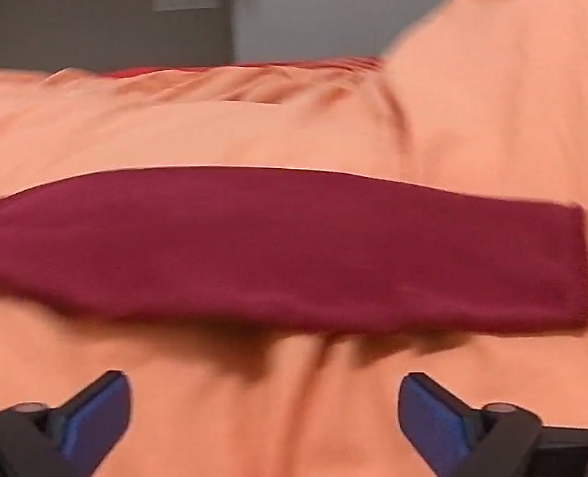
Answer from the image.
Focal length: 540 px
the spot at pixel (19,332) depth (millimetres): 253
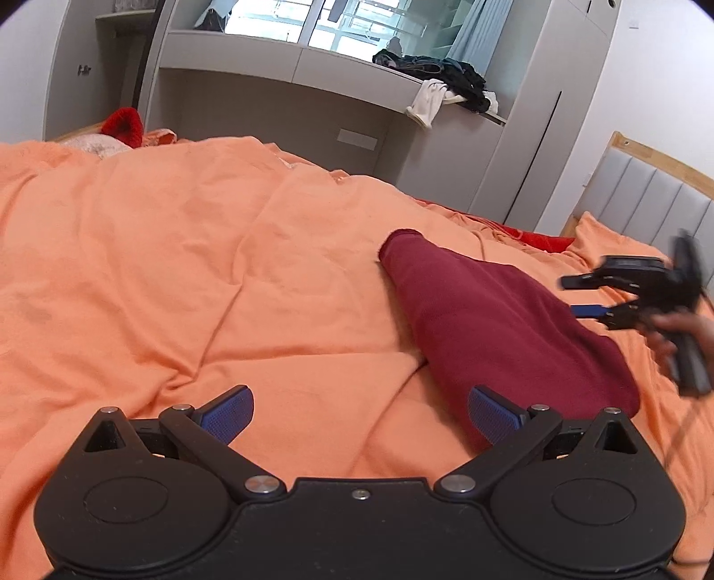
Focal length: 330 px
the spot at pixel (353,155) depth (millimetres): 2096
